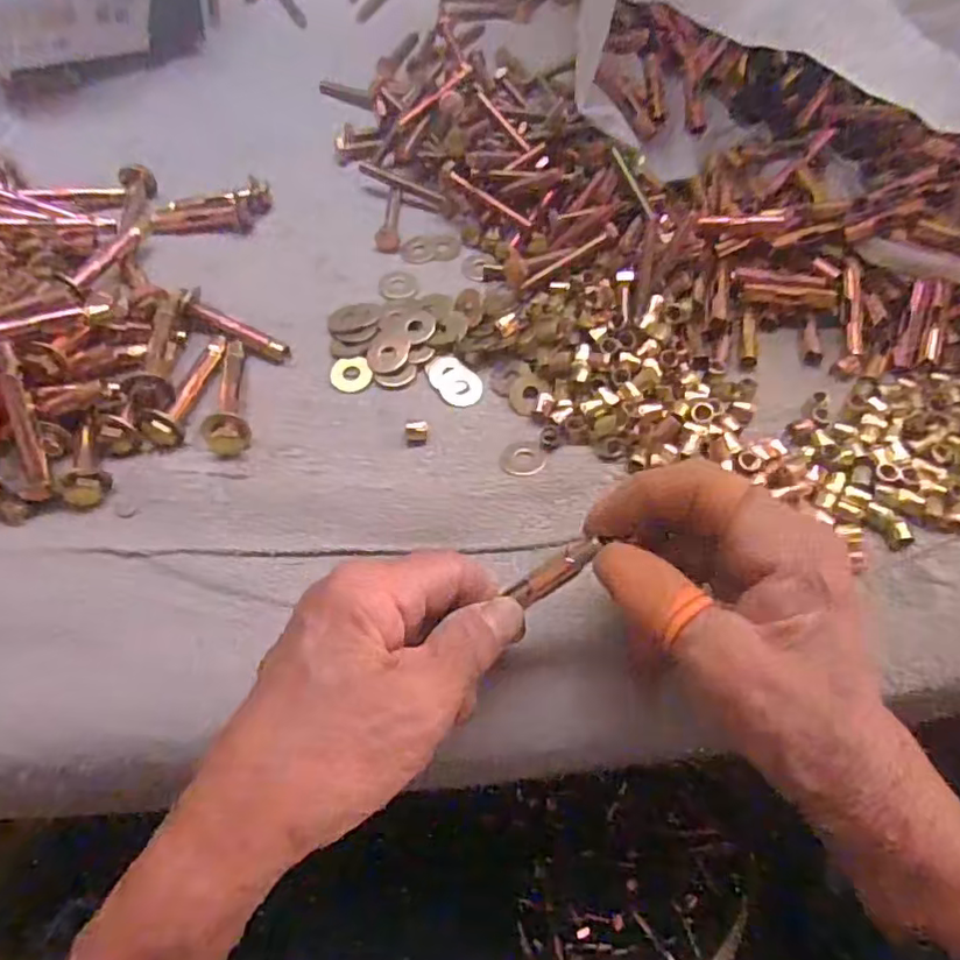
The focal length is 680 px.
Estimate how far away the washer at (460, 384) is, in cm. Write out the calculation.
Edges: (438, 387), (483, 387)
Actual size ≈ 2.2 cm
Size in the image = 483 − 438 = 45 px
Depth = focal length × actual size / size in the image = 680 × 2.2 / 45 = 33.2 cm
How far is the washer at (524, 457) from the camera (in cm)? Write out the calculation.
Edges: (499, 459), (547, 459)
Actual size ≈ 2.2 cm
Size in the image = 547 − 499 = 48 px
Depth = focal length × actual size / size in the image = 680 × 2.2 / 48 = 31.2 cm
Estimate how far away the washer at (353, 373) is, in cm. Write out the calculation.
Edges: (329, 375), (373, 375)
Actual size ≈ 2.1 cm
Size in the image = 373 − 329 = 44 px
Depth = focal length × actual size / size in the image = 680 × 2.1 / 44 = 32.5 cm
